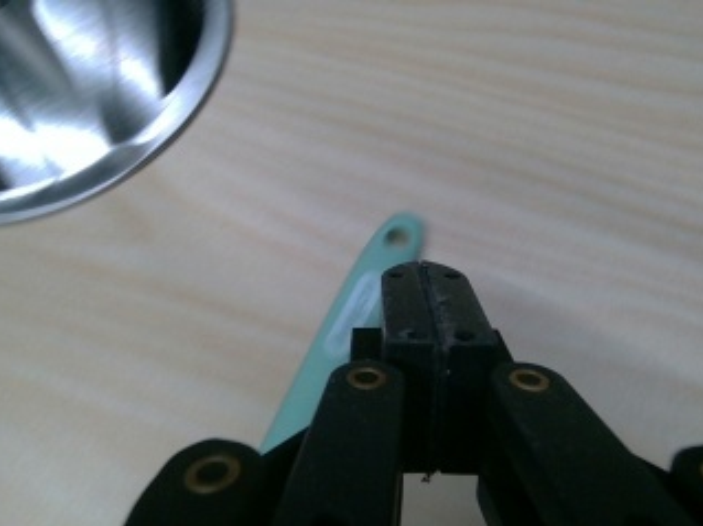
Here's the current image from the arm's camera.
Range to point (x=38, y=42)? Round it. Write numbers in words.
sixteen centimetres
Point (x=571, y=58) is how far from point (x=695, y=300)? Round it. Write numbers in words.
eight centimetres
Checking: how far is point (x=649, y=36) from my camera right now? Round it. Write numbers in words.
fifteen centimetres
